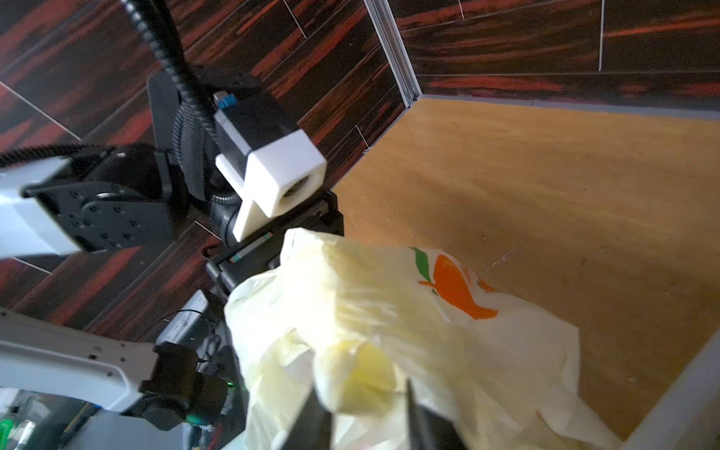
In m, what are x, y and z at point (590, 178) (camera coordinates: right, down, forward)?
(0.320, -0.061, 0.357)

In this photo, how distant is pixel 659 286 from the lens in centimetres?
25.7

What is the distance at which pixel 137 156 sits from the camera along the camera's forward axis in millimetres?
230

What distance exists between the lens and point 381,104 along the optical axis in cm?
77.1

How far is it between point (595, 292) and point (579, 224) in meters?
0.088

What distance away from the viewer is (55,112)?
464 millimetres

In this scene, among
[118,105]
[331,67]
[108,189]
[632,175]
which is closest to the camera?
[108,189]

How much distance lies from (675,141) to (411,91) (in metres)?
0.583

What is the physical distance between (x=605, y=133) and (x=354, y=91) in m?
0.547

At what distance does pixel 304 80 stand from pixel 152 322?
2.176 ft

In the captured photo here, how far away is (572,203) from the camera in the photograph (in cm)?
34.9

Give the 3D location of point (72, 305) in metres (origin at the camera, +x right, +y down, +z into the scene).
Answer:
(-0.598, 0.156, 0.574)

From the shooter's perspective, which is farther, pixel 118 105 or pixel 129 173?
pixel 118 105

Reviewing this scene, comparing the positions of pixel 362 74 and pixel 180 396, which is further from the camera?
pixel 362 74

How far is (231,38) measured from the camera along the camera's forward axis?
54.3 centimetres

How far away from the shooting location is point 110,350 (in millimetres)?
341

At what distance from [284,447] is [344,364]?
0.024 meters

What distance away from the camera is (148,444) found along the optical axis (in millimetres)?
501

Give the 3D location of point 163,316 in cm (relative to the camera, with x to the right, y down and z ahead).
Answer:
(-48.6, 21.3, 67.6)

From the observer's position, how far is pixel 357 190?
2.080 ft

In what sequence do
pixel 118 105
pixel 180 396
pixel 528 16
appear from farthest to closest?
pixel 118 105 → pixel 528 16 → pixel 180 396

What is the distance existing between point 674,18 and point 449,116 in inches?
13.85

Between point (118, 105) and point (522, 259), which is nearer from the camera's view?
point (522, 259)
